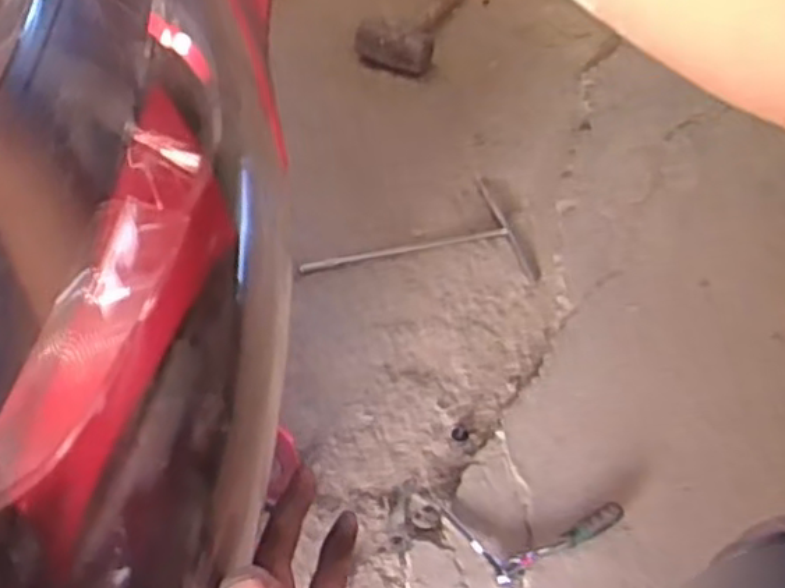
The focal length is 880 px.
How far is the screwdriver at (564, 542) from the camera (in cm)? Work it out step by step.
Edge pixels: (492, 569), (624, 514)
Real span across the view ≈ 14.6 cm
Apparent span = √((624 - 492)² + (569 - 514)²) = 143 px
Depth = focal length · real span / apparent span = 880 · 14.6 / 143 = 89.8 cm
